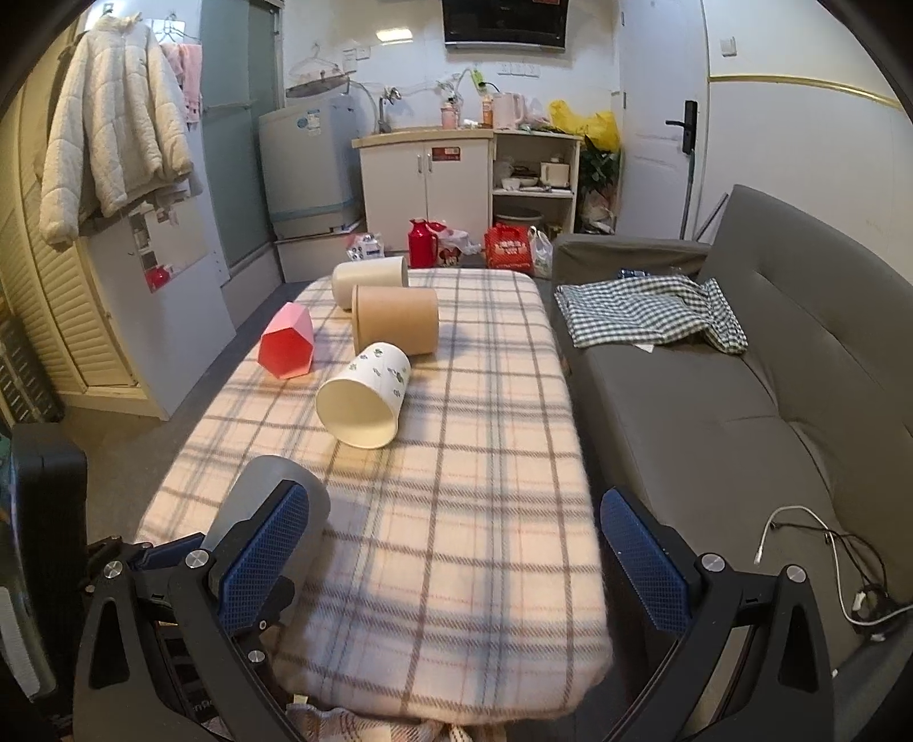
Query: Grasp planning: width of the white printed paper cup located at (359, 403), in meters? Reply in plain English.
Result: The width of the white printed paper cup located at (359, 403) is 0.067 m.
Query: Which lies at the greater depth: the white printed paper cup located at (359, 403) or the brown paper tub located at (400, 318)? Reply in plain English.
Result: In terms of distance to the camera, between the white printed paper cup located at (359, 403) and the brown paper tub located at (400, 318) the larger belongs to the brown paper tub.
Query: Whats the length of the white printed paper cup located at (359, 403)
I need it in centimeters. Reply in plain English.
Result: Lengthwise, the white printed paper cup located at (359, 403) comes in at around 9.5 cm.
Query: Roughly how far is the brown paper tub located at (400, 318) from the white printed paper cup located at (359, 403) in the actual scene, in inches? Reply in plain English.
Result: The vector from the brown paper tub located at (400, 318) to the white printed paper cup located at (359, 403) has a length of 4.5 in.
